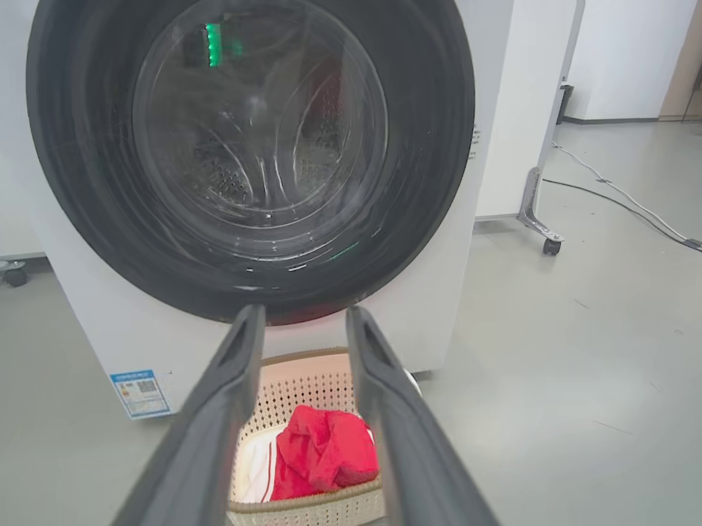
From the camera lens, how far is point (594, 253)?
1162 mm

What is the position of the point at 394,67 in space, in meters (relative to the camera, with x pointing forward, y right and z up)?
(0.392, 0.047, 0.213)

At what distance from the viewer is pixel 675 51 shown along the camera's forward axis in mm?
2774

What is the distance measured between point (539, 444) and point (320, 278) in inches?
17.52

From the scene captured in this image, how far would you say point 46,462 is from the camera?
516 mm

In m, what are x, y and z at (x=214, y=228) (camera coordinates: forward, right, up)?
(0.469, -0.184, 0.046)

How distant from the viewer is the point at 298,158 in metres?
0.46

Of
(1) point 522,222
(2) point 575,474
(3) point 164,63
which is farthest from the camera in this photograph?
(1) point 522,222

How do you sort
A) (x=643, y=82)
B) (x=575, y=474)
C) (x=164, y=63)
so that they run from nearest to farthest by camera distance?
(x=164, y=63) < (x=575, y=474) < (x=643, y=82)

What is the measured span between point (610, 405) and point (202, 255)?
725 mm

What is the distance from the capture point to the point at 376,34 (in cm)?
37.2

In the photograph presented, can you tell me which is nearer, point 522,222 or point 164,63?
point 164,63

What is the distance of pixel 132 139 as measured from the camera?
0.37 m

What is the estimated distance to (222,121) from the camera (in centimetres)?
41.6

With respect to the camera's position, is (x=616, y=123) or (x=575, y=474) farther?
(x=616, y=123)

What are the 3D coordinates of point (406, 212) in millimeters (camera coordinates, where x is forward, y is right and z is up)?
(450, 67, 61)

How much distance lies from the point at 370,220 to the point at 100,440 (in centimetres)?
57.3

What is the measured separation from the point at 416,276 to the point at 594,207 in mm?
1277

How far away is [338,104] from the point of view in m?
0.43

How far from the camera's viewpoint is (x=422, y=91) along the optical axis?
15.19 inches

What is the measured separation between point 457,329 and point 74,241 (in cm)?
74.2

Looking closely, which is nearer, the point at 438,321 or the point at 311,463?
the point at 311,463

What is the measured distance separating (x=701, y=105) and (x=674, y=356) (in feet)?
11.18
